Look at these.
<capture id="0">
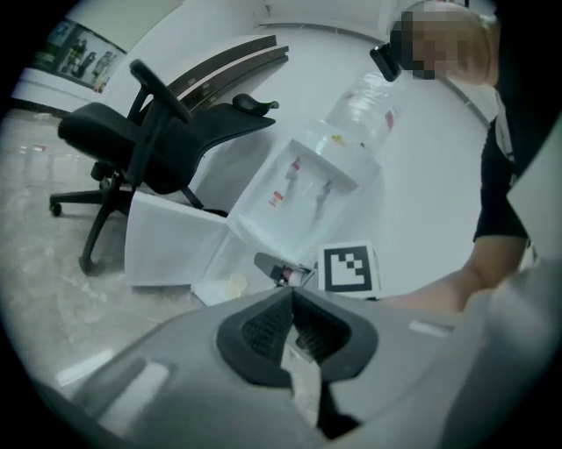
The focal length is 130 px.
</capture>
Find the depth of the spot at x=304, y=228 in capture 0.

38 centimetres

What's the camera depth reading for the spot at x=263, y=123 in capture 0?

59 centimetres

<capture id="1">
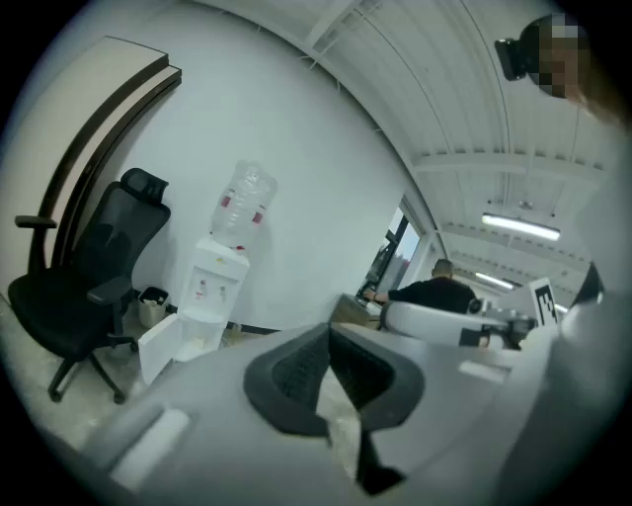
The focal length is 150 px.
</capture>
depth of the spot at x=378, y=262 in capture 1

259 centimetres

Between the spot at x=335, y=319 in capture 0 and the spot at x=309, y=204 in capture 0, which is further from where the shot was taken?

the spot at x=309, y=204 in capture 0

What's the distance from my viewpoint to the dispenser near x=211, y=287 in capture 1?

65 centimetres

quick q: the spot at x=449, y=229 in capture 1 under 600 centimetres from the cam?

yep

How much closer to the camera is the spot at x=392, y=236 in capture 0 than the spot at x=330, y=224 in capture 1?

78 centimetres

